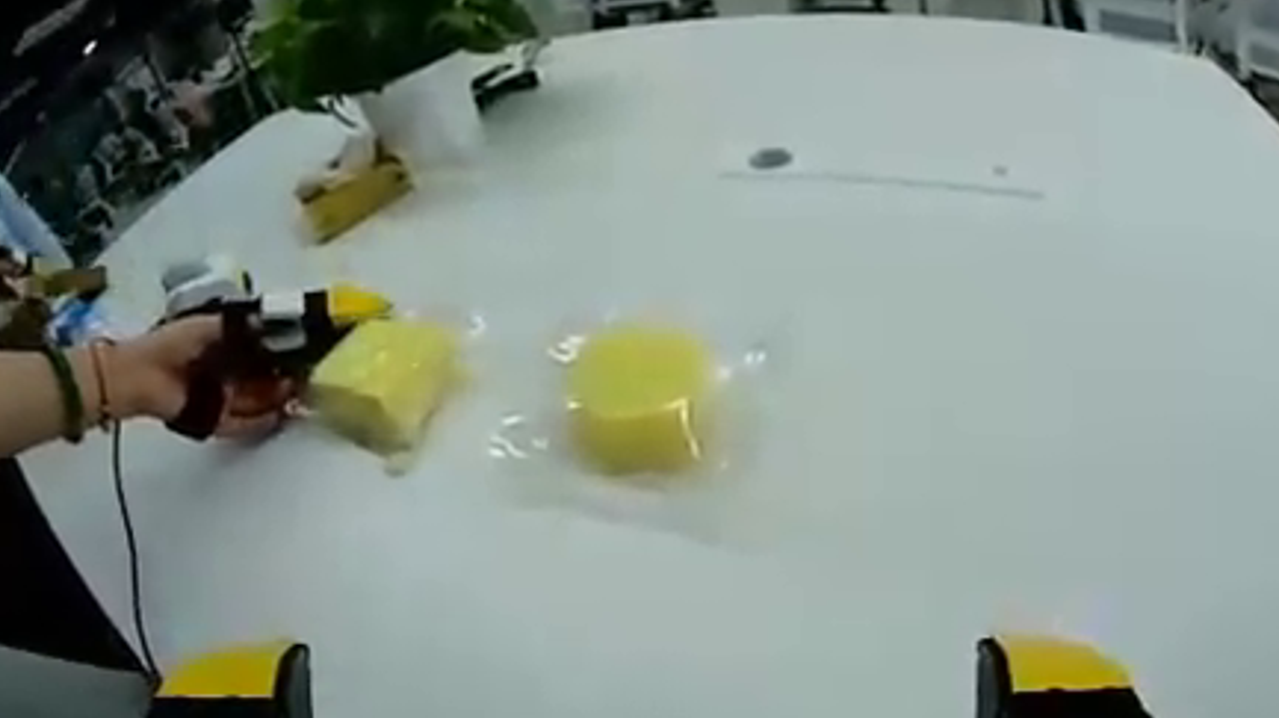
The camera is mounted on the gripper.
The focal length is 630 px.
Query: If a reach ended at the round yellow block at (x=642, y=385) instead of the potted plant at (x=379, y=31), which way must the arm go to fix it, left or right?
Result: left
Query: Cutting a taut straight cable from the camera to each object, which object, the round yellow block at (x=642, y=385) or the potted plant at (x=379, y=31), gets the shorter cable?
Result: the round yellow block
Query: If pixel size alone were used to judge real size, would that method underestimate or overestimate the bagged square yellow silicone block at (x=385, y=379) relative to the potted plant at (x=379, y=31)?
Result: overestimate
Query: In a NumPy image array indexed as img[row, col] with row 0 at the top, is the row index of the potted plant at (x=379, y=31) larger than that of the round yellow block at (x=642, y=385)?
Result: no
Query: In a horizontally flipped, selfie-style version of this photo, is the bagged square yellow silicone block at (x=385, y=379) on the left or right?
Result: right
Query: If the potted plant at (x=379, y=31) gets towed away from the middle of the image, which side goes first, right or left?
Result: left
